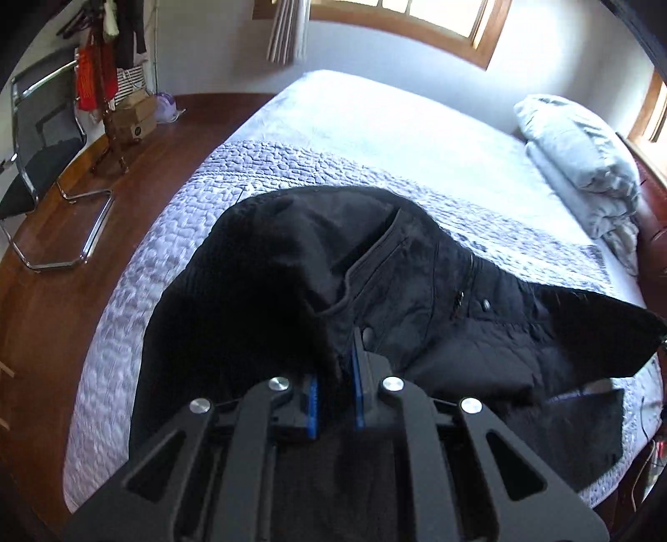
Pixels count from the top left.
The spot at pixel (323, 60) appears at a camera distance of 51.7 in.
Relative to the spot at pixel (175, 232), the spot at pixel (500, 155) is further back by 19.9 in.
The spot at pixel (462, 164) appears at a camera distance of 26.3 in.
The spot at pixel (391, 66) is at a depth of 50.9 in.
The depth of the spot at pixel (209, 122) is 57.7 in.
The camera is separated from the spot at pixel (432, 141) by 28.5 in.
